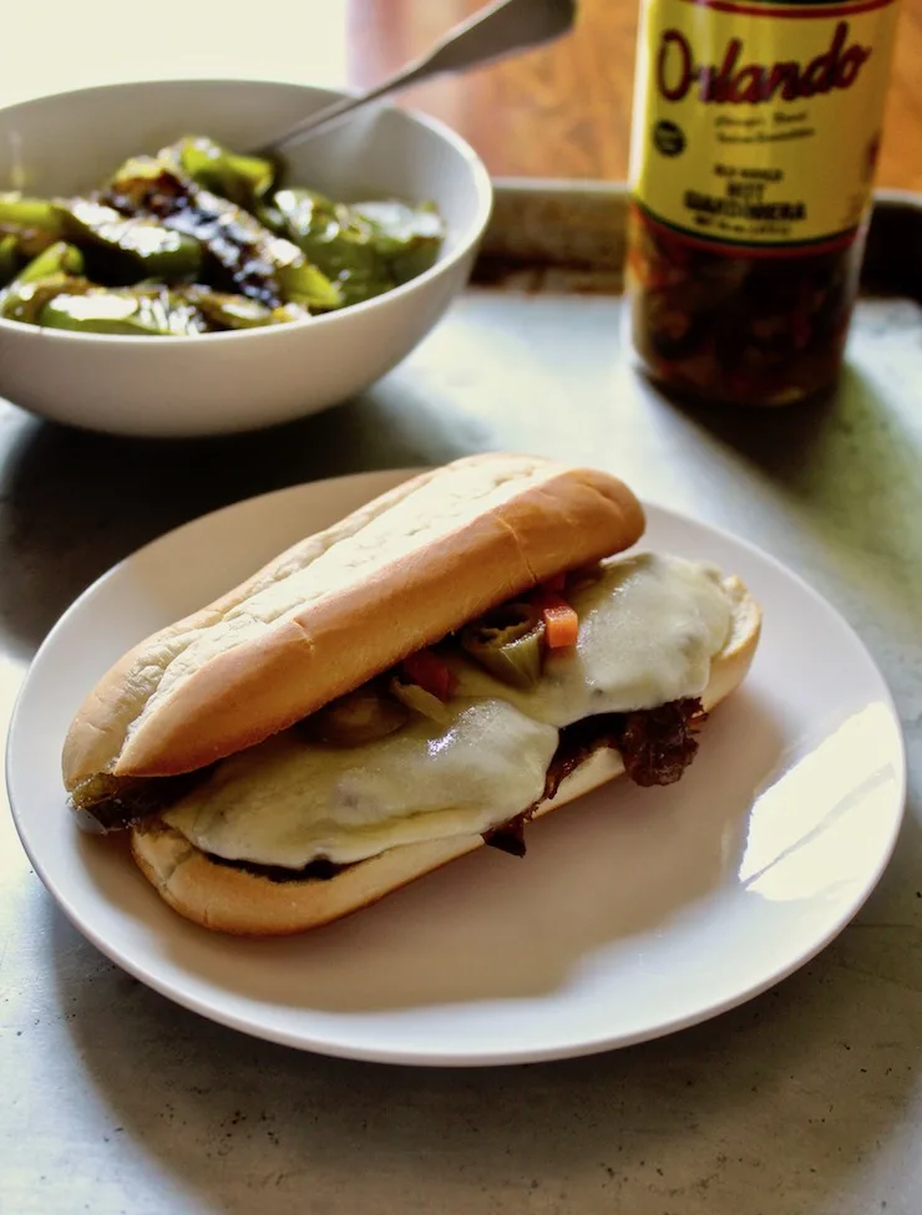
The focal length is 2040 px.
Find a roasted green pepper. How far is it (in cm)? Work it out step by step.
Location: (223, 237)
Endpoints: (121, 169), (338, 306)
Apparent size = √((338 − 121)² + (306 − 169)²) = 257 px
Real size ≈ 8.8 cm
Depth = focal length × real size ÷ apparent size = 2040 × 8.8 ÷ 257 = 69.9 cm
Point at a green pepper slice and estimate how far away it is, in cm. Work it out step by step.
Location: (123, 313)
Endpoints: (41, 310), (203, 318)
Apparent size = √((203 − 41)² + (318 − 310)²) = 162 px
Real size ≈ 5.1 cm
Depth = focal length × real size ÷ apparent size = 2040 × 5.1 ÷ 162 = 64.2 cm
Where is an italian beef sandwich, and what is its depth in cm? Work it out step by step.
Location: (406, 694)
Endpoints: (82, 823), (715, 569)
Apparent size = √((715 − 82)² + (823 − 569)²) = 682 px
Real size ≈ 17.8 cm
Depth = focal length × real size ÷ apparent size = 2040 × 17.8 ÷ 682 = 53.2 cm
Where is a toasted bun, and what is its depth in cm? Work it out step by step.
Location: (391, 867)
Endpoints: (187, 916), (750, 662)
Apparent size = √((750 − 187)² + (916 − 662)²) = 618 px
Real size ≈ 15.3 cm
Depth = focal length × real size ÷ apparent size = 2040 × 15.3 ÷ 618 = 50.5 cm
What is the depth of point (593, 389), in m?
0.763
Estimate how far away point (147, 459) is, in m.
0.704
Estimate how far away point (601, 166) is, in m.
0.903
